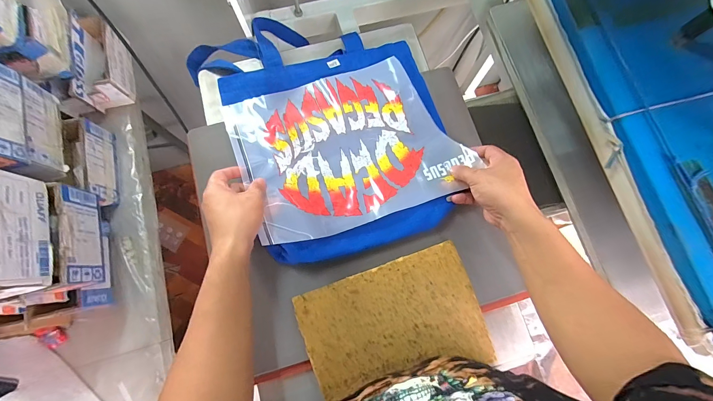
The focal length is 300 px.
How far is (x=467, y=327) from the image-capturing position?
17.01 inches

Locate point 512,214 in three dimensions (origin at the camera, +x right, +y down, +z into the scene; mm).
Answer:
(192, 17, 374)

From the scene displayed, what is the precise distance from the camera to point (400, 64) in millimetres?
507

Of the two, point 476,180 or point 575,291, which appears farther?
point 476,180

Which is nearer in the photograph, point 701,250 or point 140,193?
point 701,250

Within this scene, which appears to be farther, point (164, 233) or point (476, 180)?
point (164, 233)

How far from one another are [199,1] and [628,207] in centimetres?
86.9

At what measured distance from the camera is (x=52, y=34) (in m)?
0.528

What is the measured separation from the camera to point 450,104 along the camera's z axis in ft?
1.673

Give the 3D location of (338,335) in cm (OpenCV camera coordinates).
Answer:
(-2.4, 18.6, 42.0)

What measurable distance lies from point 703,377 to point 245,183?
0.533 metres

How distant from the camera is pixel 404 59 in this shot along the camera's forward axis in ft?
1.677

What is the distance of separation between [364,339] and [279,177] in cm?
26.5

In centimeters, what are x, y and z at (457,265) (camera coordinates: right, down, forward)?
(14.7, 9.4, 44.2)

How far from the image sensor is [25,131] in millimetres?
460

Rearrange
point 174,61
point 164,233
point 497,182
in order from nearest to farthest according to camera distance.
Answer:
1. point 497,182
2. point 174,61
3. point 164,233

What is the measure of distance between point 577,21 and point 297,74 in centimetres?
40.9

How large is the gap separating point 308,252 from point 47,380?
0.452 metres

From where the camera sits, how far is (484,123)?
0.625 meters

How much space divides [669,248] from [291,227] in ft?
1.536

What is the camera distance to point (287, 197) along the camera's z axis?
45.7 cm

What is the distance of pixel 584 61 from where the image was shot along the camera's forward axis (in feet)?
1.331

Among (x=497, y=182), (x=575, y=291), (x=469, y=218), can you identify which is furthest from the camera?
(x=469, y=218)
